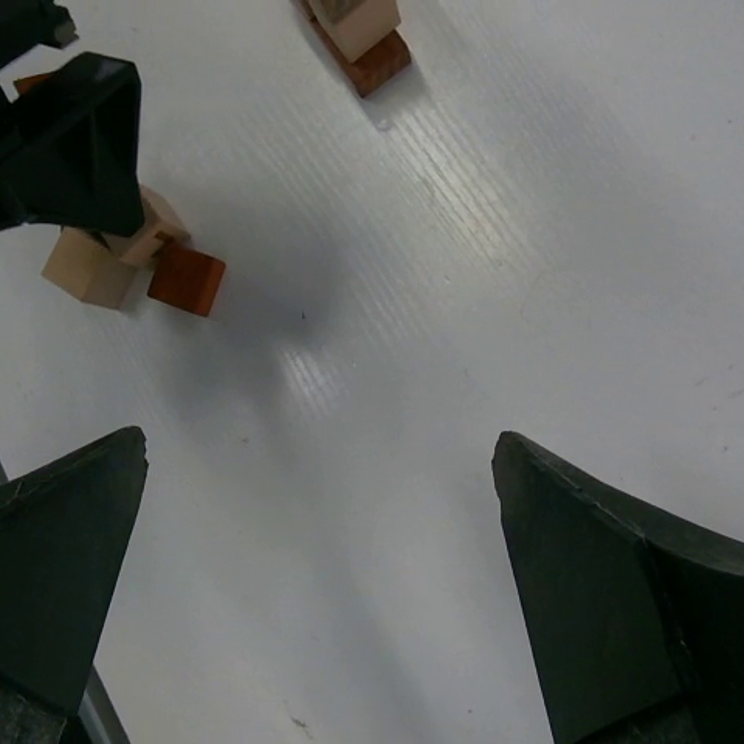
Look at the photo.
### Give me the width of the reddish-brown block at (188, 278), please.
About 3.3 centimeters.

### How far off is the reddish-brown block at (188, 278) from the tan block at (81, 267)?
About 5.3 centimeters.

